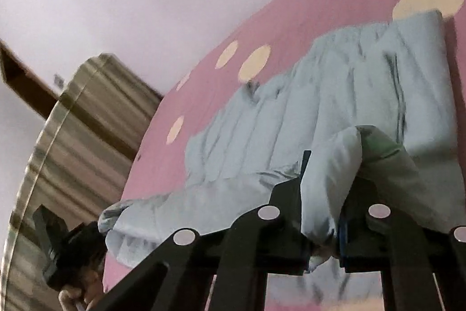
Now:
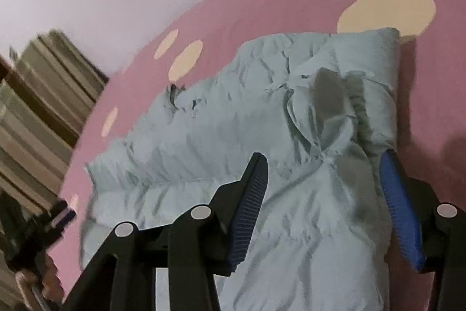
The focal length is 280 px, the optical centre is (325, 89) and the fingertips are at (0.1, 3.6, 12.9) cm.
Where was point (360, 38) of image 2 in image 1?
[412, 20]
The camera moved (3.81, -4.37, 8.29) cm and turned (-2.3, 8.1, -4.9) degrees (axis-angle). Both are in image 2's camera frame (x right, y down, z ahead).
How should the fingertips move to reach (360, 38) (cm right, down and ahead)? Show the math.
Same point in image 1: (412, 20)
Lens distortion: too large to triangulate
Depth by eye ≈ 24.1 cm
Right of the camera = (x − centre x) × depth / focal length = (360 − 325) × 24.1 / 280 = 3.0 cm
Down from the camera = (y − centre y) × depth / focal length = (38 − 89) × 24.1 / 280 = -4.4 cm
From the fingertips = (right, down, depth) − fingertips = (3.0, -4.4, 24.1) − (0.1, 3.6, 12.9) = (2.9, -8.0, 11.2) cm
Would the fingertips close on that exact spot? no
